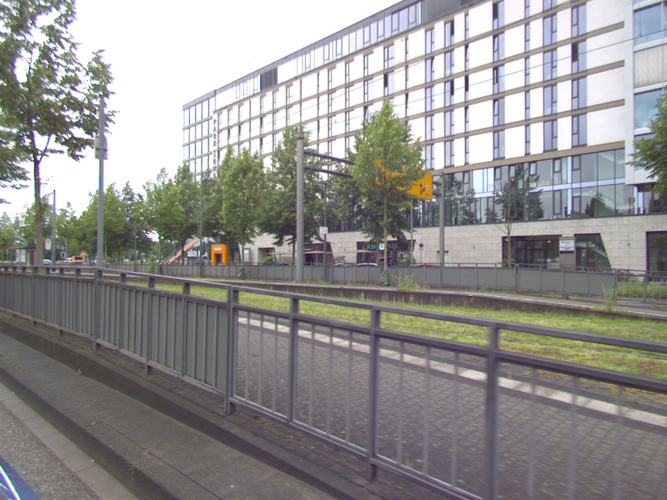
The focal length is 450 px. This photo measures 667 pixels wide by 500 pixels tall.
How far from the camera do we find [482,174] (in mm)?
41046

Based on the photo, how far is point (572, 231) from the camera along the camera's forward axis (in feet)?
116

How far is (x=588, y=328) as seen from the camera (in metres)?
8.28

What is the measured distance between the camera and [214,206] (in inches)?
1742

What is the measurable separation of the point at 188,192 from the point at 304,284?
37165 millimetres

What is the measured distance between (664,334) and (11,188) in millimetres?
21260

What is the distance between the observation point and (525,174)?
126 ft

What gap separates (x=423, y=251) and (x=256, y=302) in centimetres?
2870

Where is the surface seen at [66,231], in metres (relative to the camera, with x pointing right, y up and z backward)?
(-26.10, 1.79, -45.65)

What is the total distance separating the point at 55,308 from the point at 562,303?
10858mm

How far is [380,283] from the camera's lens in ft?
60.1

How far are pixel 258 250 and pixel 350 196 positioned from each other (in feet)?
115

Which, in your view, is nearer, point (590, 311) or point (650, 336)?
point (650, 336)

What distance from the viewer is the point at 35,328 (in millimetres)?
7238

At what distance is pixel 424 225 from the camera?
45593 mm

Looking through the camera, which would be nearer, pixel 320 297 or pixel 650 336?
pixel 650 336

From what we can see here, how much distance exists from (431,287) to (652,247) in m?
25.0

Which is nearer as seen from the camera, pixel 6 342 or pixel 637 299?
pixel 6 342

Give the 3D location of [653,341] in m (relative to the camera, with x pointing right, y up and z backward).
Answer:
(5.08, -1.42, -6.85)

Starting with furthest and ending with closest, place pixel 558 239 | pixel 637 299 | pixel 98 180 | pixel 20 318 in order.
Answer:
pixel 558 239 → pixel 637 299 → pixel 20 318 → pixel 98 180

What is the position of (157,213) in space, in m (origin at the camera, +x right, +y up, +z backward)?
(-12.00, 2.42, -31.59)

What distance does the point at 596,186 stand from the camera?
113ft

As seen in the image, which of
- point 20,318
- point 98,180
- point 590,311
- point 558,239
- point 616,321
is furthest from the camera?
point 558,239
